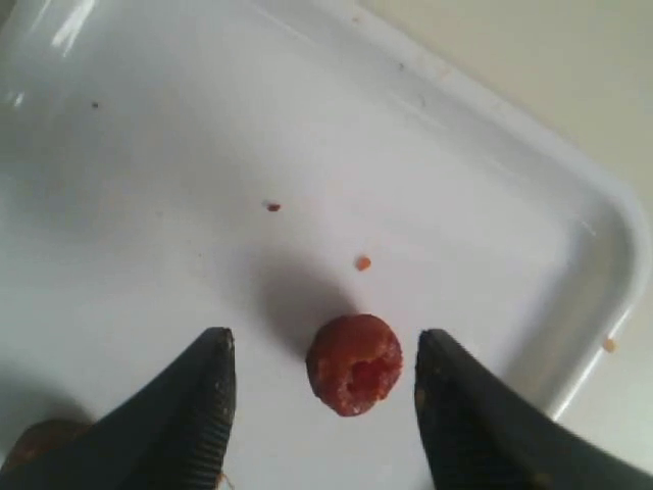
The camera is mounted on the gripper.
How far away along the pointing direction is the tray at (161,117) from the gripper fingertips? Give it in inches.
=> 1.9 in
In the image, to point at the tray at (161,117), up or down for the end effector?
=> Up
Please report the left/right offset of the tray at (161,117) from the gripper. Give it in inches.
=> Left 1.8 in
